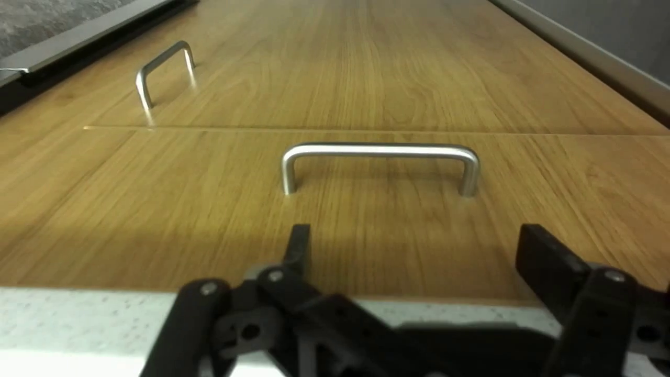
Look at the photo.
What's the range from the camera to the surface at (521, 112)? 12.7 inches
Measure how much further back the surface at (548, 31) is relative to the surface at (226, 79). 4.0 inches
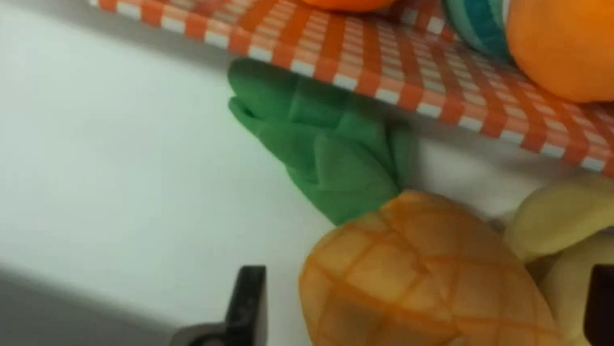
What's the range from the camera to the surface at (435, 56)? 6.9 inches
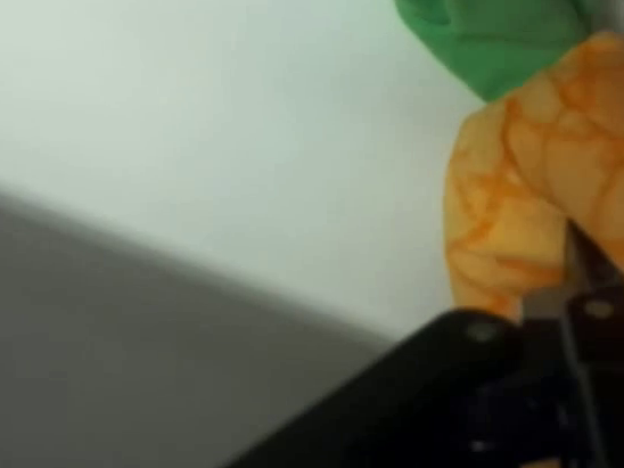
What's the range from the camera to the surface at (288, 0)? 8.3 inches
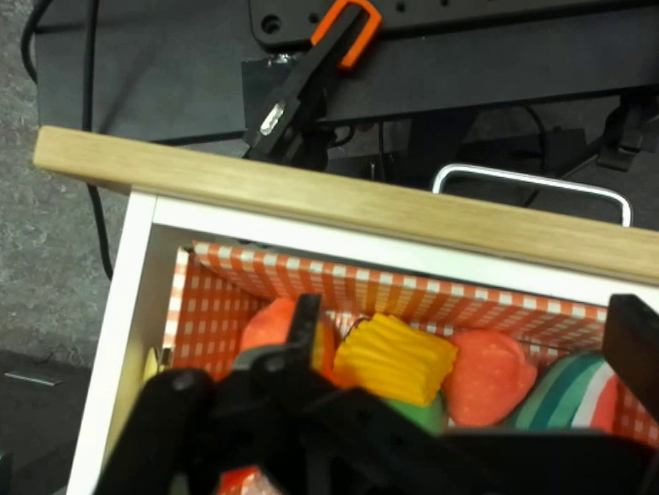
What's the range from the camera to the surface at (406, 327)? 11.1 inches
